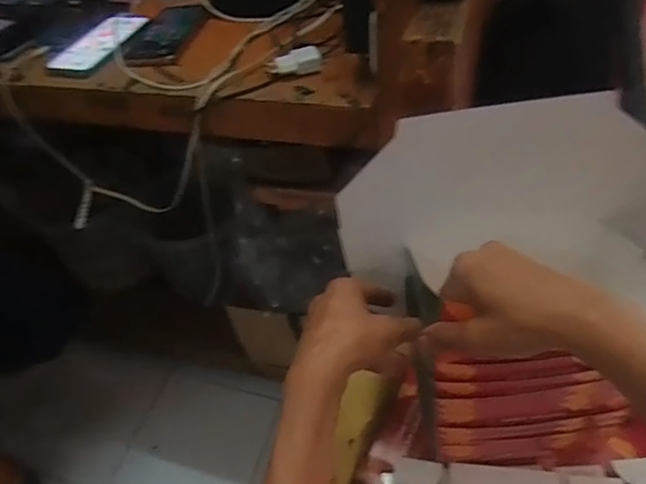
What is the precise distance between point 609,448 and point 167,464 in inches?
35.23

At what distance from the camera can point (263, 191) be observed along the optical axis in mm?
1074

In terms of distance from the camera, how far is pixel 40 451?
115.7 cm

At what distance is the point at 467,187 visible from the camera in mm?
468

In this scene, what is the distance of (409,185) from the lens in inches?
18.17

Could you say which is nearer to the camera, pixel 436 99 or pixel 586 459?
pixel 436 99

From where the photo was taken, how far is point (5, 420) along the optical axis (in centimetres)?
117.9

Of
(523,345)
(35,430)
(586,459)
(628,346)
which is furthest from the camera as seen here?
(35,430)

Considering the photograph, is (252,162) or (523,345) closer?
(523,345)

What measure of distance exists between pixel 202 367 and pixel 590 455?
2.993 feet

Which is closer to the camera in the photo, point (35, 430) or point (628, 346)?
point (628, 346)

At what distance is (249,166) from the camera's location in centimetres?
103.5

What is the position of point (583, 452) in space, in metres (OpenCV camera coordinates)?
(0.277, 0.224, 0.547)

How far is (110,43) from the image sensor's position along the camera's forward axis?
29.30 inches

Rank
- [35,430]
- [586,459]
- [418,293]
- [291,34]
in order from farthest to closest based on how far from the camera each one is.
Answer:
1. [35,430]
2. [291,34]
3. [586,459]
4. [418,293]

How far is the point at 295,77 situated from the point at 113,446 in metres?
0.956

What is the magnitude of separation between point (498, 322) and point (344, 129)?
32.9cm

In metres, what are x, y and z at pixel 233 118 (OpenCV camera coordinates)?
(-0.110, -0.152, 0.634)

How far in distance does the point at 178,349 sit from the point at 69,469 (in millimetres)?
338

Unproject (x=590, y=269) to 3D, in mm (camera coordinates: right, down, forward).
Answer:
(253, 26, 488)

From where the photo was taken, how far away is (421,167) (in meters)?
0.456

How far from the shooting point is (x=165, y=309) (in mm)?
1301

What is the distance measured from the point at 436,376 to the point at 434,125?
8.32 inches
